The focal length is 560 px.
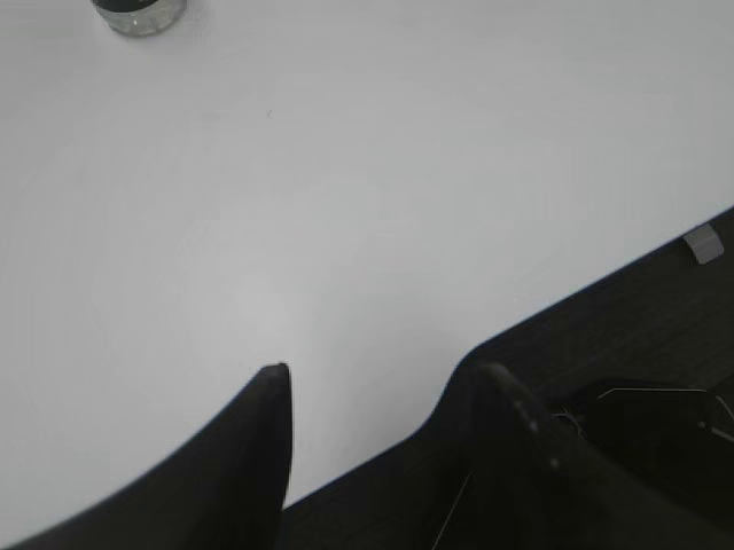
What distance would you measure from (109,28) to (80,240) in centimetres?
15.9

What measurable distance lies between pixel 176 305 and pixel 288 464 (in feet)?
0.764

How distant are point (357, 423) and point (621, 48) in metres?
0.300

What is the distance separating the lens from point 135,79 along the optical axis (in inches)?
15.04

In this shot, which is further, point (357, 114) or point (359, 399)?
point (357, 114)

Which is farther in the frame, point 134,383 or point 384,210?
point 384,210

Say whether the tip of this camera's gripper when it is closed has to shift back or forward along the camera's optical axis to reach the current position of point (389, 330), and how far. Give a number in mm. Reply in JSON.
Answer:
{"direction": "forward", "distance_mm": 200}

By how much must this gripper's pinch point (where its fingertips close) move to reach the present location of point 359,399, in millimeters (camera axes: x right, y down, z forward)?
(-6, 47, 188)

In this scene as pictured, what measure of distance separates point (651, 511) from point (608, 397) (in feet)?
3.153

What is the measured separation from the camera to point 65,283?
33.3 centimetres

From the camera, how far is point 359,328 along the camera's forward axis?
322 mm

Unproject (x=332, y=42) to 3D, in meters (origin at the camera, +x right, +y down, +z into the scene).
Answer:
(-0.024, -0.146, 0.390)

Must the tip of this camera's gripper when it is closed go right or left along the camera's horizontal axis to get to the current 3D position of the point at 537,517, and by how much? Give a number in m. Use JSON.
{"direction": "right", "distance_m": 0.021}

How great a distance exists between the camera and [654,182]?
34.9 cm

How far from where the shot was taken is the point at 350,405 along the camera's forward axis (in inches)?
12.11

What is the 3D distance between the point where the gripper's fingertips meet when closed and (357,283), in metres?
0.211

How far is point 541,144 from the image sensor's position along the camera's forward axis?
0.359 meters

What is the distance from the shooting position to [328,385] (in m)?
0.311

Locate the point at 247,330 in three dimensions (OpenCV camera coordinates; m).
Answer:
(-0.068, 0.043, 0.322)

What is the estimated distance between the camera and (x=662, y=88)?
1.220 ft

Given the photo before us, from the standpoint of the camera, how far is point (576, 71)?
1.239 feet

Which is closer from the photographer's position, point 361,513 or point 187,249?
point 187,249

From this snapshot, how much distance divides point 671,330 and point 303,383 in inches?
40.50

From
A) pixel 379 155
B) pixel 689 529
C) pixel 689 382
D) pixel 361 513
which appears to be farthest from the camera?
pixel 689 382

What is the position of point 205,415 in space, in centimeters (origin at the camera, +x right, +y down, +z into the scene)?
(-8.7, 8.7, 30.7)

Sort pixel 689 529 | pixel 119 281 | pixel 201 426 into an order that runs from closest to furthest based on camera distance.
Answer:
pixel 689 529, pixel 201 426, pixel 119 281

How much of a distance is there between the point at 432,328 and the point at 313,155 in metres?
0.134
